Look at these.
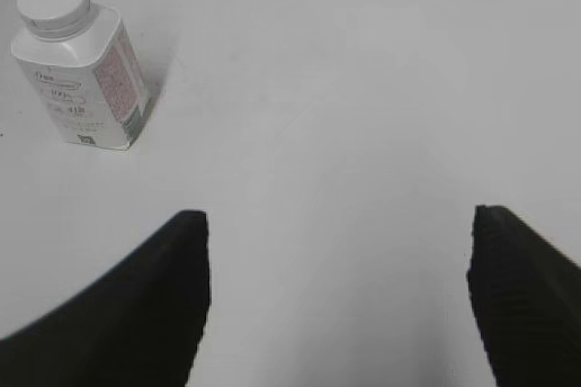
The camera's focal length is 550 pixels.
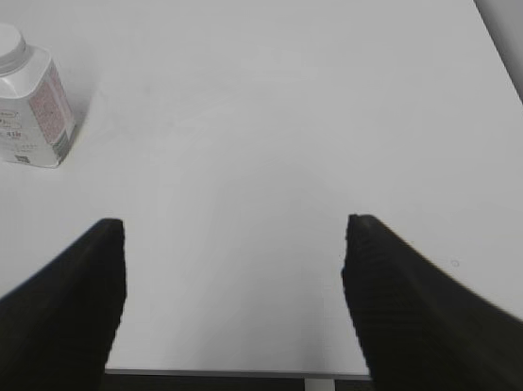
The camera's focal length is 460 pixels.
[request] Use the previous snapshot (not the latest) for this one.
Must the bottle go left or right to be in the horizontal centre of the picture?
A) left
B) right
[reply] B
